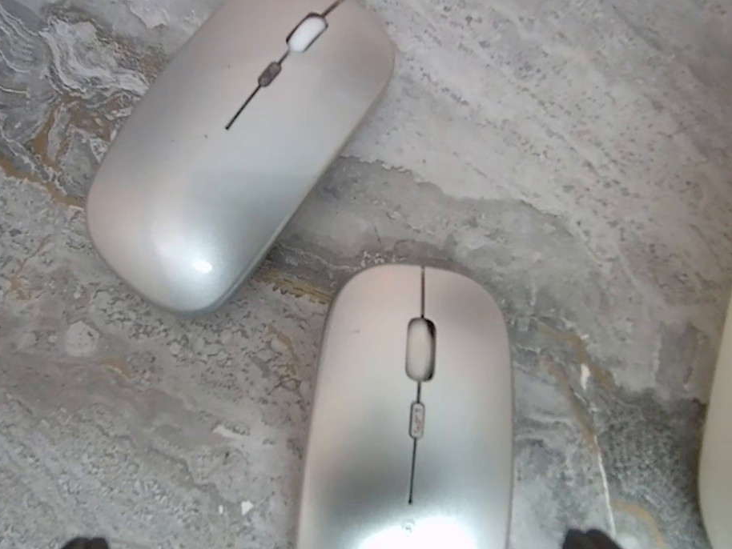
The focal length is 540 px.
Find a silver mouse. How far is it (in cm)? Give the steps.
Location: (229, 141)
Endpoints: (157, 78), (310, 190)
Span in the image = sqrt((310 - 157)^2 + (190 - 78)^2) = 190 px
Actual span: about 5.4 cm
Depth = focal length * actual span / span in the image = 540 * 5.4 / 190 = 15.3 cm
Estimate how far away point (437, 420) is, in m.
0.144
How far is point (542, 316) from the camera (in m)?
0.171
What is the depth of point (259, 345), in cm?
16.8
